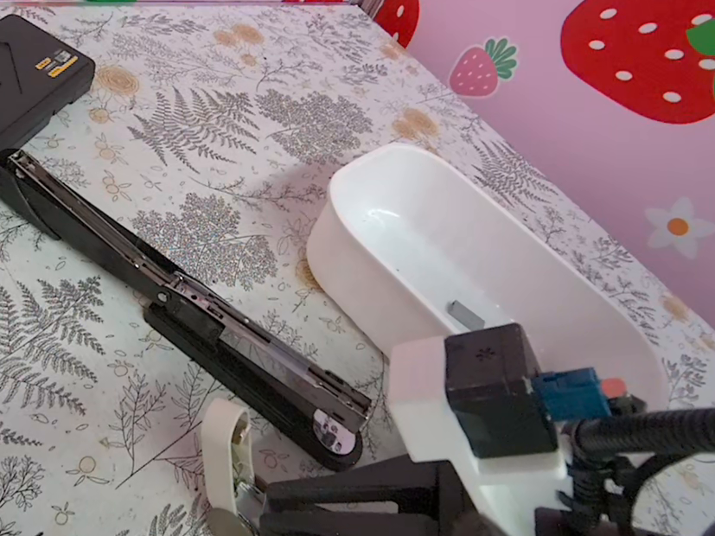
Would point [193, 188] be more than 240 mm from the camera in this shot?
Yep

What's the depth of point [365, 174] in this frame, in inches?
19.2

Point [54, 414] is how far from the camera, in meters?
0.287

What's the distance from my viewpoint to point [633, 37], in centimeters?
75.5

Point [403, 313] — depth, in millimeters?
417

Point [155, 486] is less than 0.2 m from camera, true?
Nope

